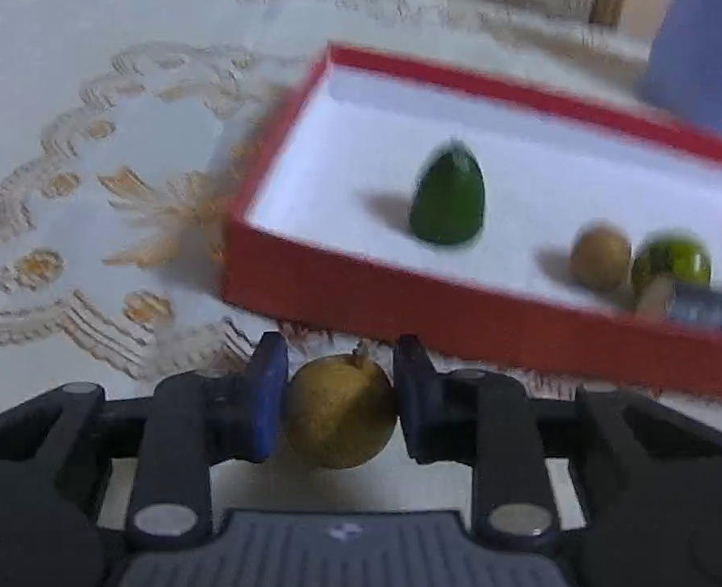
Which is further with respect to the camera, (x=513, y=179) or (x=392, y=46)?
(x=392, y=46)

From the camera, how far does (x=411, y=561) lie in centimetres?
6.1

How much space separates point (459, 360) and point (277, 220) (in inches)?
3.57

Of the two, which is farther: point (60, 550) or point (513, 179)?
point (513, 179)

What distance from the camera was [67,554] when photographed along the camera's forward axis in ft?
0.183

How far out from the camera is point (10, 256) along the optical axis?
0.191 meters

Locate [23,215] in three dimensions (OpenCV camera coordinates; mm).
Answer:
(-132, -27, 210)

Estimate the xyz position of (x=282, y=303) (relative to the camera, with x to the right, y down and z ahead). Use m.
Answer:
(-0.025, 0.003, 0.191)

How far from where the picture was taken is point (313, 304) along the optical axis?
7.43 inches

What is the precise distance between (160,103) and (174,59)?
0.068 meters

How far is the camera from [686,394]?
0.195 metres

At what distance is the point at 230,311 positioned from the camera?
195 millimetres

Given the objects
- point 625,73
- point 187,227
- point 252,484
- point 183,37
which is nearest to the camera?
point 252,484

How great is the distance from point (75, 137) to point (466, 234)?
0.185 meters

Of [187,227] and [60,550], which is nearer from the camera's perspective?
[60,550]

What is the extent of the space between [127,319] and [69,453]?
0.367 ft

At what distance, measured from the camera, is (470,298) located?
176 millimetres

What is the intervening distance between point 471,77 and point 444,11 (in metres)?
0.275

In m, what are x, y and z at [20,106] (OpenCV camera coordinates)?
(-0.181, -0.093, 0.272)

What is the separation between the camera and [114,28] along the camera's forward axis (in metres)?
0.378

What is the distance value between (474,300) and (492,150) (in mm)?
163

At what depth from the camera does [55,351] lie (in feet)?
0.547

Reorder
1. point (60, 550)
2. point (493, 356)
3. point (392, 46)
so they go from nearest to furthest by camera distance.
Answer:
point (60, 550)
point (493, 356)
point (392, 46)
